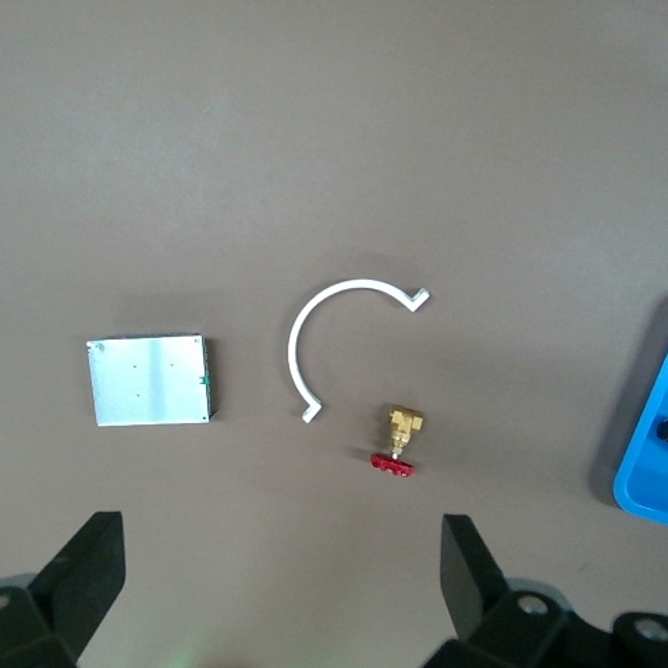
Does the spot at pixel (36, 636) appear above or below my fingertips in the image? below
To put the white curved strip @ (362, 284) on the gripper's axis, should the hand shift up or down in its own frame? up
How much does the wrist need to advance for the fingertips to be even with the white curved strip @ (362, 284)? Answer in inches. 17.2 in
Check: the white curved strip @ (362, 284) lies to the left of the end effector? no
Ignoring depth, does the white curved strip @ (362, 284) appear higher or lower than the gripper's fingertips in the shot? higher
